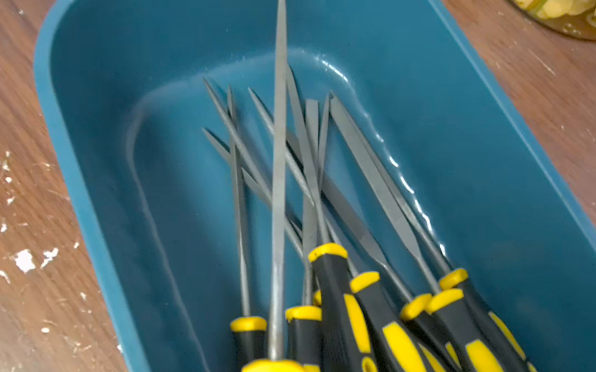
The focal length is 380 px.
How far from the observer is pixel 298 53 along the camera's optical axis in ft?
0.806

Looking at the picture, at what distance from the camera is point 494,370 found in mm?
163

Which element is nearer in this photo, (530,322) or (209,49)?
(530,322)

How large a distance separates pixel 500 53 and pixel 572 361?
0.680ft

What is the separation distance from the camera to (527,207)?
0.572 ft

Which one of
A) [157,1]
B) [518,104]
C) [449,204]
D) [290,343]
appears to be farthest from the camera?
[518,104]

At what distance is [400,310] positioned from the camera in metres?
0.190

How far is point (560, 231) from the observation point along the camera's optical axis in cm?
16.5

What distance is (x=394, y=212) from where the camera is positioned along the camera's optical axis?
0.683 ft

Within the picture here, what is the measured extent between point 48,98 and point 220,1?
10.4 cm

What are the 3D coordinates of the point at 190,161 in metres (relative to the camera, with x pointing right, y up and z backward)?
(-0.059, 0.012, -0.202)

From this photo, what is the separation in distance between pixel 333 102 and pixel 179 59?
0.089m

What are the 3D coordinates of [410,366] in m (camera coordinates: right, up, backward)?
(0.044, -0.068, -0.151)

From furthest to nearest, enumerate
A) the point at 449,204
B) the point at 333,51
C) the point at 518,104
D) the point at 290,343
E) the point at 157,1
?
the point at 518,104 > the point at 333,51 > the point at 449,204 > the point at 157,1 > the point at 290,343

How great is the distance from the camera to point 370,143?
22.3cm

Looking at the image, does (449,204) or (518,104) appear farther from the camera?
(518,104)

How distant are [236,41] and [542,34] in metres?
0.236

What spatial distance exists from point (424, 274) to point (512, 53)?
18.7cm

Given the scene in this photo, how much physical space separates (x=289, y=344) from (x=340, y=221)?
7.2cm

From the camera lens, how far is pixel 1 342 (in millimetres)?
145

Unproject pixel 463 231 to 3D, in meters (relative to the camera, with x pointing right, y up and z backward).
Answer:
(0.081, -0.022, -0.199)

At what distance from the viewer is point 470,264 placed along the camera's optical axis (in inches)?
7.83

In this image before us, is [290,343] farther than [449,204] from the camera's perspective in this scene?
No
